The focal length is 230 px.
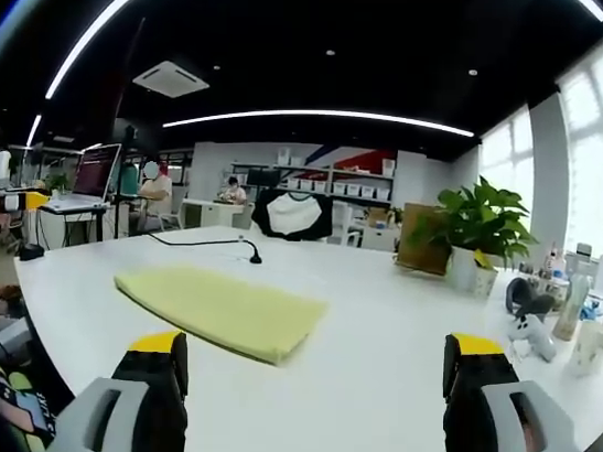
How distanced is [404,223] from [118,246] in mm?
1050

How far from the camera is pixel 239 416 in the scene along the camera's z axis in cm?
15.2

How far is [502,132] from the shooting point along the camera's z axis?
7.589ft

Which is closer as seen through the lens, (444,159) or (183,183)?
(444,159)

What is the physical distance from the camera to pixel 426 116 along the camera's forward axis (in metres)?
3.207

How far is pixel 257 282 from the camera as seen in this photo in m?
0.508

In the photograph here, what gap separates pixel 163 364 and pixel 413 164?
5561mm

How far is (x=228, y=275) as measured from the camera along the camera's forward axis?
52.6 centimetres

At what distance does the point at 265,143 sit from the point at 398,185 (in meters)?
3.354

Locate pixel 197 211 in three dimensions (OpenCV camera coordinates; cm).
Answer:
(-177.6, -26.1, 370.9)

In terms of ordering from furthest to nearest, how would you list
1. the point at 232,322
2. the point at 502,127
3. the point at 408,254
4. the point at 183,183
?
the point at 183,183 > the point at 502,127 > the point at 408,254 > the point at 232,322

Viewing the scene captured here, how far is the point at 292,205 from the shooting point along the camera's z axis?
53.32 inches

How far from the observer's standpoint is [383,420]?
0.504 ft

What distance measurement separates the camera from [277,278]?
0.565 meters

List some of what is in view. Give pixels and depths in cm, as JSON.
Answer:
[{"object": "brown box", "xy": [417, 247], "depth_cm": 81.6}]

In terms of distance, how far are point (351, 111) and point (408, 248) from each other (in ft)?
11.027

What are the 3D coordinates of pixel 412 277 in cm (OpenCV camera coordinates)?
(36.4, 16.8, 68.9)

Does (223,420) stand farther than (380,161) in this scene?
No
